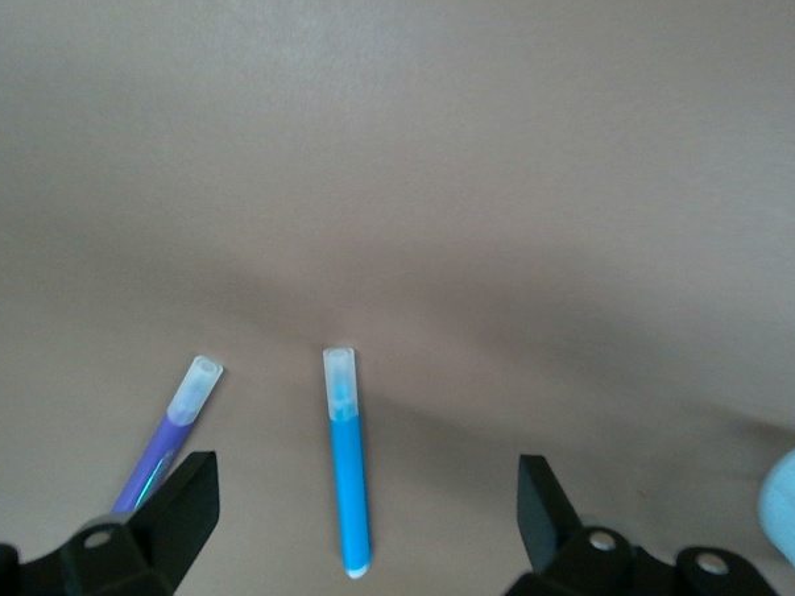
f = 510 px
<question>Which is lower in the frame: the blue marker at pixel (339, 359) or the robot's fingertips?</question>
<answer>the robot's fingertips</answer>
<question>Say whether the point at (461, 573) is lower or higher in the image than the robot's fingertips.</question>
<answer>lower</answer>
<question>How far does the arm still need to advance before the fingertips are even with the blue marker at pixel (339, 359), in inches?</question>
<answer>3.8 in</answer>
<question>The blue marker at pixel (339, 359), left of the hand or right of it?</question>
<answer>left</answer>
